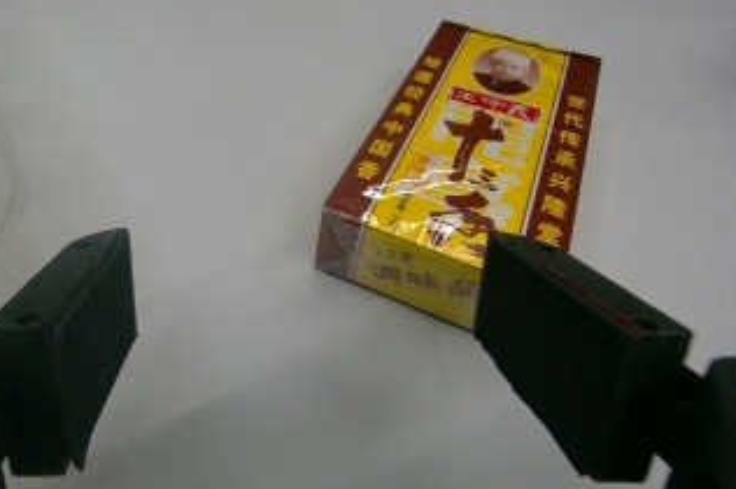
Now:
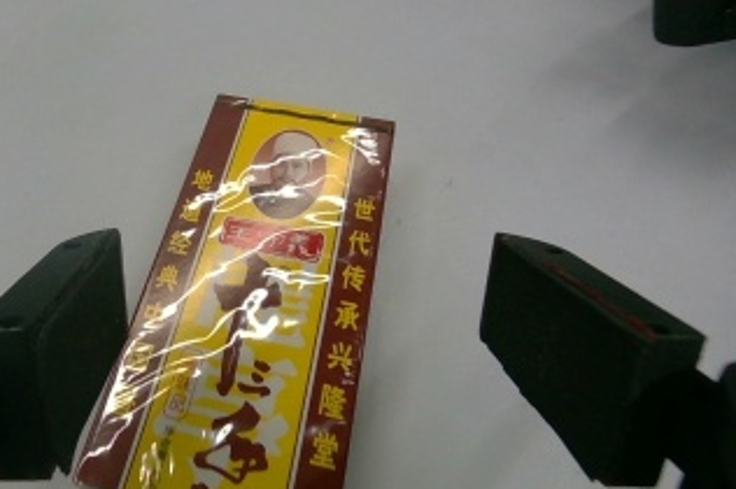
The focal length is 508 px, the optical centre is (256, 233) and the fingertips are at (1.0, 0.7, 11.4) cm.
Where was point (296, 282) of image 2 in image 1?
[518, 131]
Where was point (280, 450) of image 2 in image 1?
[508, 225]
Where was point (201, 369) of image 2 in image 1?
[435, 164]
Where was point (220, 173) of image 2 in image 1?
[447, 61]
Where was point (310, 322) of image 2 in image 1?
[532, 156]
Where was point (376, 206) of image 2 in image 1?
[587, 101]
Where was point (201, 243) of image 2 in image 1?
[432, 96]
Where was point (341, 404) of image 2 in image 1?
[562, 209]
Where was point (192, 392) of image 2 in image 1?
[427, 176]
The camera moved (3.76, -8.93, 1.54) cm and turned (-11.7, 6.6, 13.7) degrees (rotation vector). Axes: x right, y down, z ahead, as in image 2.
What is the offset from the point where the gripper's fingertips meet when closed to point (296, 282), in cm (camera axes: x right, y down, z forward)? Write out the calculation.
In image 1: (518, 131)
Lens distortion: small
Without the rotation = (518, 131) rotated by (11.7, -6.6, -13.7) degrees = (420, -30)
Disparity in y = -30 − 282 = -312 px
Pixels from centre = -30 − 233 = -263 px
Depth = (focal length × move down − pixels from centre × move ahead) / disparity = (508 × (-8.93) − (-263) × 1.54) / (-312) = (-4536.44 − (-405.02)) / (-312) = -4131.42 / (-312) = 13.2 cm
Right of the camera = (x − centre x) × depth / focal length = (296 − 256) × 13.2 / 508 = 1.0 cm
Down from the camera = (y − centre y) × depth / focal length = (282 − 233) × 13.2 / 508 = 1.3 cm
From the fingertips = (right, down, depth) − fingertips = (1.0, 1.3, 13.2) − (1.0, 0.7, 11.4) = (0.0, 0.6, 1.8) cm
Is that point where the fingertips would close? no
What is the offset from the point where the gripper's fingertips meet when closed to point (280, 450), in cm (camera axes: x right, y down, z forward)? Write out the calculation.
In image 1: (508, 225)
Lens distortion: small
Without the rotation = (508, 225) rotated by (11.7, -6.6, -13.7) degrees = (425, 71)
Disparity in y = 71 − 450 = -379 px
Pixels from centre = 71 − 233 = -162 px
Depth = (focal length × move down − pixels from centre × move ahead) / disparity = (508 × (-8.93) − (-162) × 1.54) / (-379) = (-4536.44 − (-249.48)) / (-379) = -4286.96 / (-379) = 11.3 cm
Right of the camera = (x − centre x) × depth / focal length = (280 − 256) × 11.3 / 508 = 0.5 cm
Down from the camera = (y − centre y) × depth / focal length = (450 − 233) × 11.3 / 508 = 4.8 cm
From the fingertips = (right, down, depth) − fingertips = (0.5, 4.8, 11.3) − (1.0, 0.7, 11.4) = (-0.5, 4.1, -0.1) cm
Is that point where the fingertips would close? no
